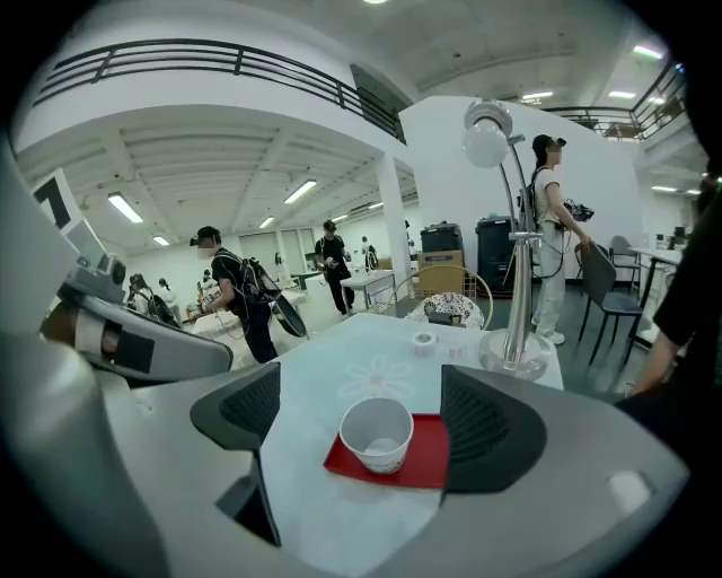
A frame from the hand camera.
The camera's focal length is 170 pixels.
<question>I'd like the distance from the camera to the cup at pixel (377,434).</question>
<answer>~0.17 m</answer>
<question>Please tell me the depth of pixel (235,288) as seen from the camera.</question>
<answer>~1.10 m</answer>
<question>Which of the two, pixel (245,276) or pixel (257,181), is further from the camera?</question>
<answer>pixel (257,181)</answer>
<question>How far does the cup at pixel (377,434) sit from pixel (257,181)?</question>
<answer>~3.38 m</answer>
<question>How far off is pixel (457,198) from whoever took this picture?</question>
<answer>~2.34 m</answer>
